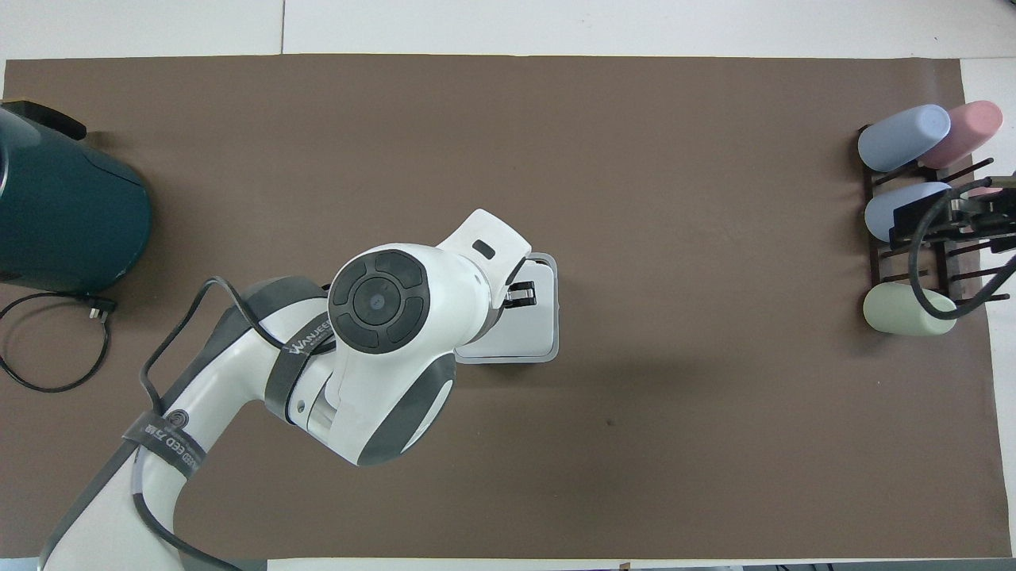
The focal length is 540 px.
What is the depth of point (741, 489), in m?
0.818
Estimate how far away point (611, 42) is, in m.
0.906
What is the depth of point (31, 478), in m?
0.819
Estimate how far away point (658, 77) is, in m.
0.889
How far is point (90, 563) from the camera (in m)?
0.314
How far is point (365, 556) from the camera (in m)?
0.814
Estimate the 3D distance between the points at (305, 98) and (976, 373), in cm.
114.7
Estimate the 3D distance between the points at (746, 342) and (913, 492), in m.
0.327
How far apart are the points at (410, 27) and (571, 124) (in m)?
0.317
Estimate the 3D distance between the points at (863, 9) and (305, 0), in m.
0.942
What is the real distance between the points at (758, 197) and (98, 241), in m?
0.991
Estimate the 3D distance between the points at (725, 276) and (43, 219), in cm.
93.9
